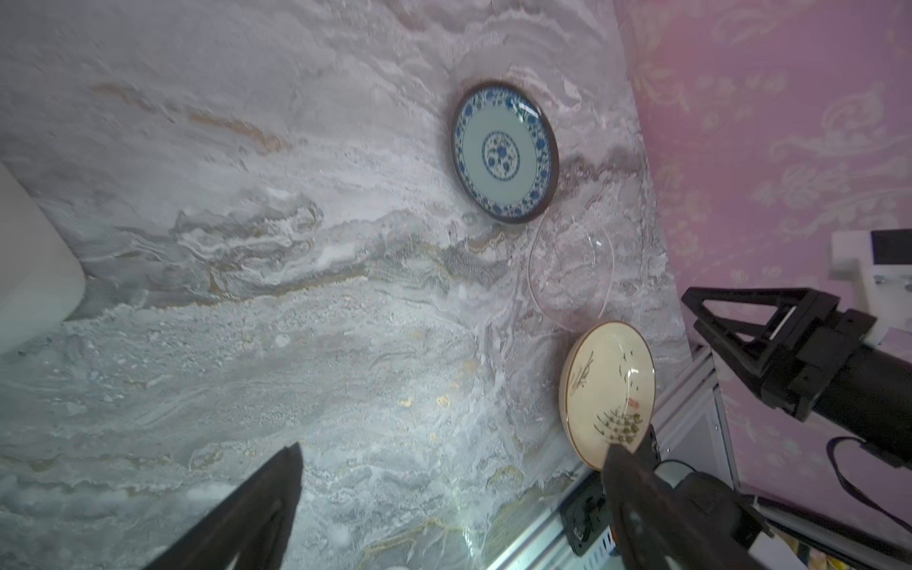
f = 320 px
> Up-down offset from the TCP line to the blue-patterned plate located at x=504, y=153, per the wrist camera?
Options: up 43 mm | down 43 mm
up 43 mm
> Along the gripper's pointing direction, how far is the fingertip plane from the blue-patterned plate located at x=504, y=153?
Options: 337 mm | 967 mm | 571 mm
337 mm
> Please say whether the blue-patterned plate located at x=504, y=153 lies to the right of the robot's hand.
Options: Yes | No
Yes
